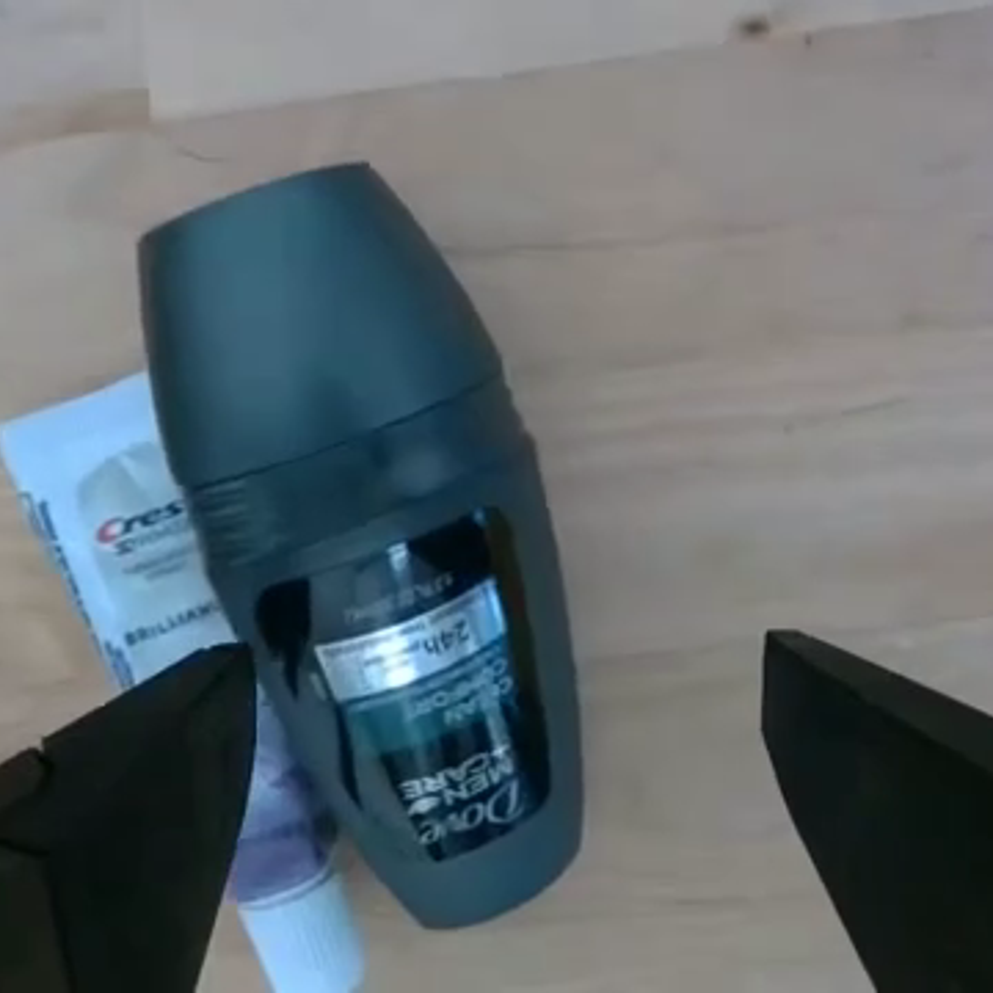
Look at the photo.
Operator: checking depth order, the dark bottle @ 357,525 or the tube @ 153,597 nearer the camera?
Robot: dark bottle
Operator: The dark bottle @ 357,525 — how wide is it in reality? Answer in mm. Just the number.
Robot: 45
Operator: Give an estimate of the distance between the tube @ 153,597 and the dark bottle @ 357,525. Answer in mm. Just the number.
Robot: 46
